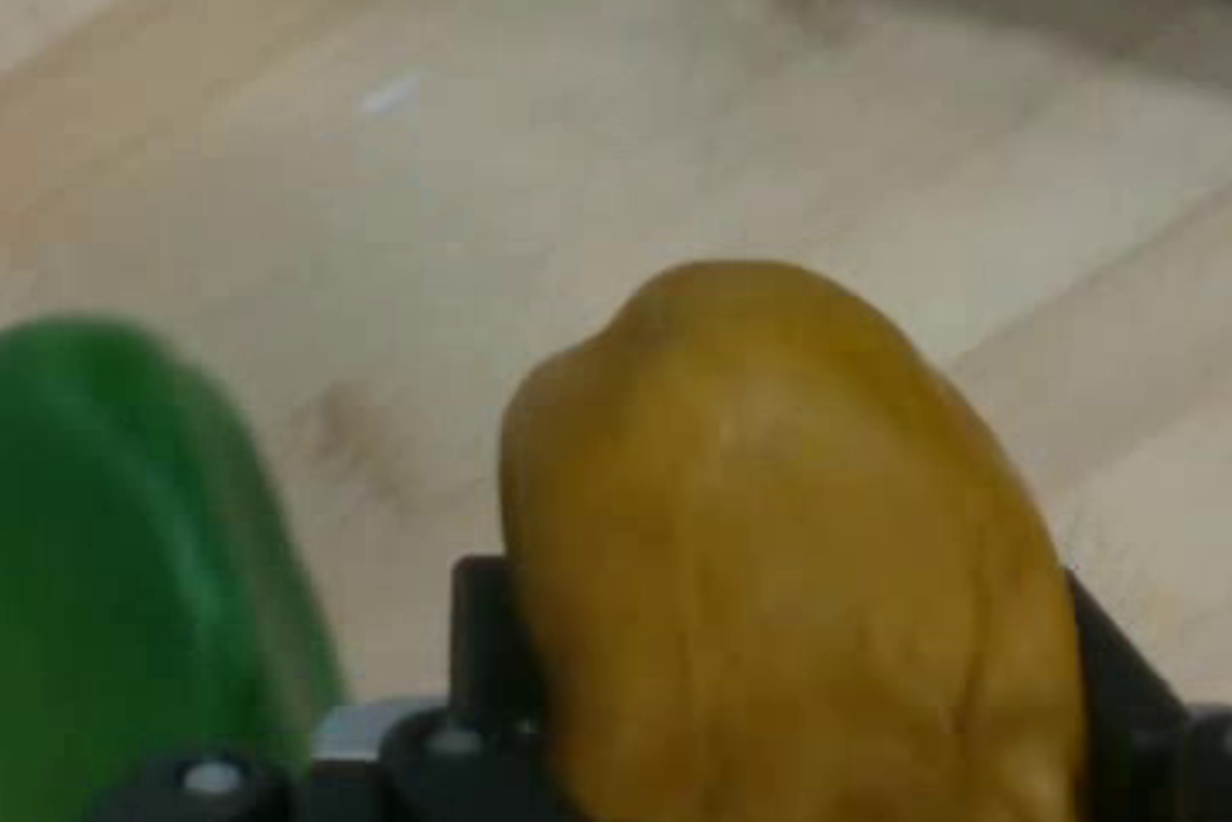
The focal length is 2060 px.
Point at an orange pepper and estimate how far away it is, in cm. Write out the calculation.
Location: (796, 608)
Edges: (540, 656), (1069, 603)
Size in pixels = sqrt((1069 - 540)^2 + (656 - 603)^2) = 532 px
Actual size: about 3.9 cm
Depth = focal length * actual size / size in pixels = 2060 * 3.9 / 532 = 15.1 cm
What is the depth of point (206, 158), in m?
0.324
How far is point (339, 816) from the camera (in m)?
0.134
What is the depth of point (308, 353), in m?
0.316
